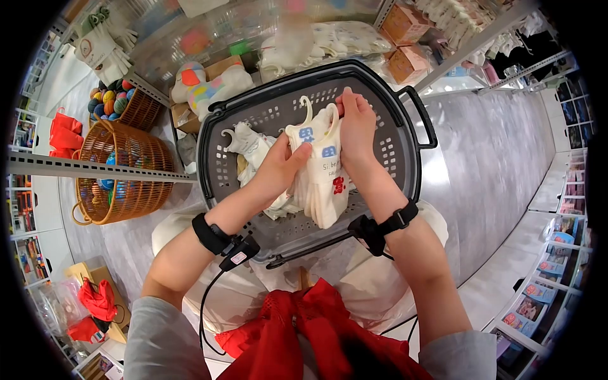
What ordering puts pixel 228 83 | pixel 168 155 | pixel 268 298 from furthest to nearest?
1. pixel 168 155
2. pixel 228 83
3. pixel 268 298

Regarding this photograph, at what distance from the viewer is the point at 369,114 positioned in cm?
25.3

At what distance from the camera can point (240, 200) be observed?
9.72 inches

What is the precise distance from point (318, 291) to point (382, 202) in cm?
25.5

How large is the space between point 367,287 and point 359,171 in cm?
24.7

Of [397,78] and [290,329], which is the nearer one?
[290,329]

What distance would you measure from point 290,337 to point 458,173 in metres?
1.08

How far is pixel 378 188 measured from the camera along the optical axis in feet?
0.81

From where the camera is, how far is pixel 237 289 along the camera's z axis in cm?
32.9

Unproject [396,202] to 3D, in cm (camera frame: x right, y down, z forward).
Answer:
(12.6, 2.4, 24.5)

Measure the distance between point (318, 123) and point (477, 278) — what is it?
133.6cm

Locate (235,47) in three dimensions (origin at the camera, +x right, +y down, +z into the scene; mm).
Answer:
(-247, -491, 537)

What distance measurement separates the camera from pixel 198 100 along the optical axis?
41.9 centimetres

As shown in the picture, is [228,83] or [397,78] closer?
[228,83]

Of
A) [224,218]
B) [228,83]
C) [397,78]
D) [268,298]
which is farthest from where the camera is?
[397,78]

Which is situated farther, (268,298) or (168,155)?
(168,155)

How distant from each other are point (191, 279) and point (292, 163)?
221 millimetres

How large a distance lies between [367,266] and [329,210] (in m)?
0.17

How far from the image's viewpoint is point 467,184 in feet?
2.68

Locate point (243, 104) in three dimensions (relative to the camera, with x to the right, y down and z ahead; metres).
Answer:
(-0.135, -0.179, 0.391)

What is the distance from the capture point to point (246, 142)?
496 millimetres

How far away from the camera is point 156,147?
0.48 metres

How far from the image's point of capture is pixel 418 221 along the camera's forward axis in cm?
24.1
